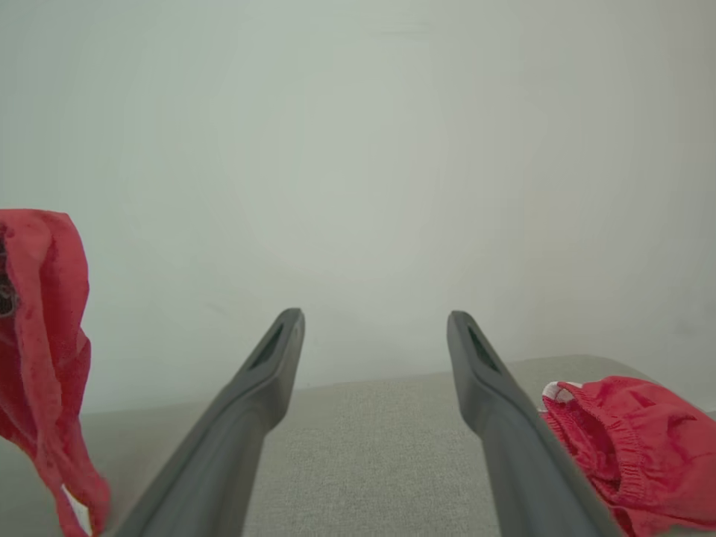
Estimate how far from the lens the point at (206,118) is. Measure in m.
approx. 0.588 meters

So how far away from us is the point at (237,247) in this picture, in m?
approx. 0.627 meters

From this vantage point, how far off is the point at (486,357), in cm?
approx. 8.8 centimeters

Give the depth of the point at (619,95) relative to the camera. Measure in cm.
approx. 56.5 centimeters

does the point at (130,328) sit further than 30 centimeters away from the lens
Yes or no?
yes

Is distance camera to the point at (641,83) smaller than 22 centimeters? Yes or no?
no

